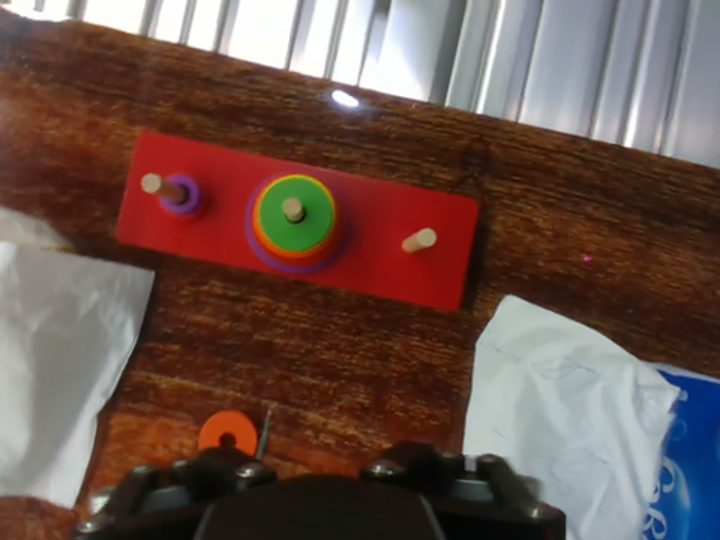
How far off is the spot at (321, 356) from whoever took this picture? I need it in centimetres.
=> 34.8cm
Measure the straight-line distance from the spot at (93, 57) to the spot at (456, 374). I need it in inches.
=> 9.8in
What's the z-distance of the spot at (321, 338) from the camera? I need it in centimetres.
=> 34.8cm
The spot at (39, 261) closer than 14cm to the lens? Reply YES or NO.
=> NO
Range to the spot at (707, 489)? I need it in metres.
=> 0.316m
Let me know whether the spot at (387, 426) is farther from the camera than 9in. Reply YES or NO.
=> YES
